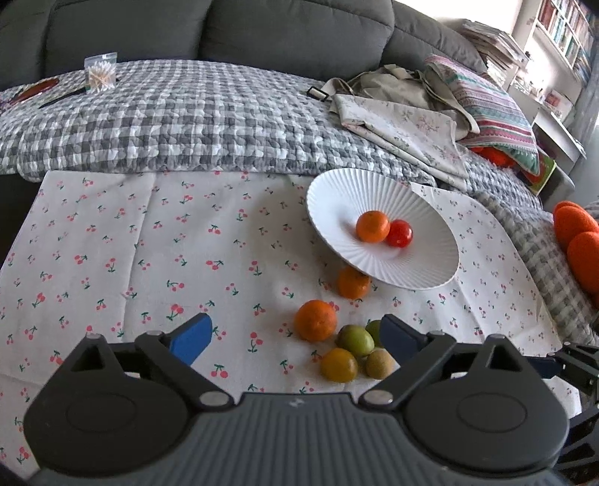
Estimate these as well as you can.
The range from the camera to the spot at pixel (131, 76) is 18 in.
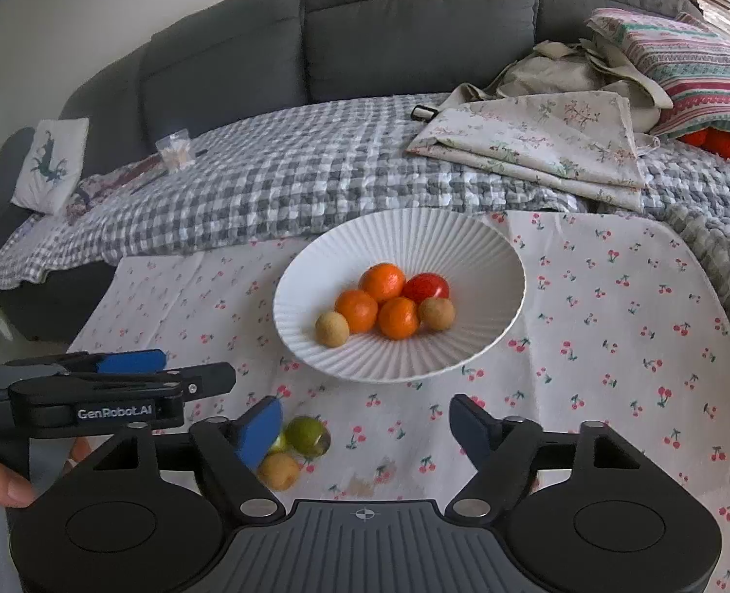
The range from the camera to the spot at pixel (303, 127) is 26 in.
